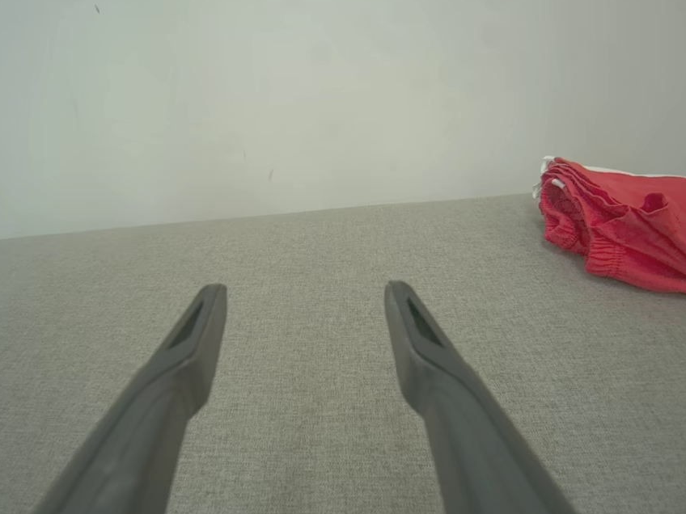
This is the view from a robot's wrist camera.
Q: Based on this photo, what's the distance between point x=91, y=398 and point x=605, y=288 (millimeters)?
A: 349 millimetres
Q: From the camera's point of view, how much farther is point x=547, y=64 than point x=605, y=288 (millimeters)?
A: 247 millimetres
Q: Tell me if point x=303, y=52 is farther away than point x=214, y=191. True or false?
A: False
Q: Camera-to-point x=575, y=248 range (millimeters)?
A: 316 millimetres
